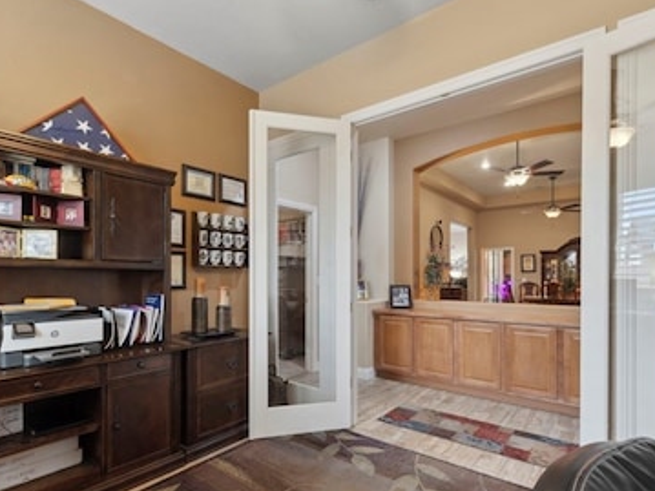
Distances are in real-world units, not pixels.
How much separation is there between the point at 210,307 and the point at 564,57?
2.96 meters

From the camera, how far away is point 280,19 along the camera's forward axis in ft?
9.49

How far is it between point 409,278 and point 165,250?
10.7 feet

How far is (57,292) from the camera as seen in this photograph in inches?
90.9

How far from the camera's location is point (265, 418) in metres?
2.71

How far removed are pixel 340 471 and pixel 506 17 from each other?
2958mm

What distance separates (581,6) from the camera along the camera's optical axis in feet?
7.28

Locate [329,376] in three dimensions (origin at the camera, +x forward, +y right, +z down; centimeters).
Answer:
(298, 1, 109)

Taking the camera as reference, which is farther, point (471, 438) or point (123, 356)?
point (471, 438)

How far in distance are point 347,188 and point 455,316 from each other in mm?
1915

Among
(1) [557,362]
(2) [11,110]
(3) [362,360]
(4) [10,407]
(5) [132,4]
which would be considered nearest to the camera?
(4) [10,407]

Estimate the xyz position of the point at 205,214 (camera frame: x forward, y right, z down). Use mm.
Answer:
(3166, -1005, -220)

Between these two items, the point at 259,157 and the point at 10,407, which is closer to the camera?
the point at 10,407

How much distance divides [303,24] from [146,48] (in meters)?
1.17

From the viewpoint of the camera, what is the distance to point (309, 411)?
283 centimetres

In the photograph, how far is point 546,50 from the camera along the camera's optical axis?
7.40 feet

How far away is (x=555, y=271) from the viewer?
7.72 meters

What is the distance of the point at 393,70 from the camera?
2.97 metres

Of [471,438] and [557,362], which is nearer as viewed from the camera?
[471,438]

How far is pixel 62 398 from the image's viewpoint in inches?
82.4

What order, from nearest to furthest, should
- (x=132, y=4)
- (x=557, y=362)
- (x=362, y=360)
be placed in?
(x=132, y=4) → (x=557, y=362) → (x=362, y=360)

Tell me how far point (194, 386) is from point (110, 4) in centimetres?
259

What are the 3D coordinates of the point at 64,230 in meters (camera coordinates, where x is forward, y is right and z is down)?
(2.29, -1.57, -0.06)
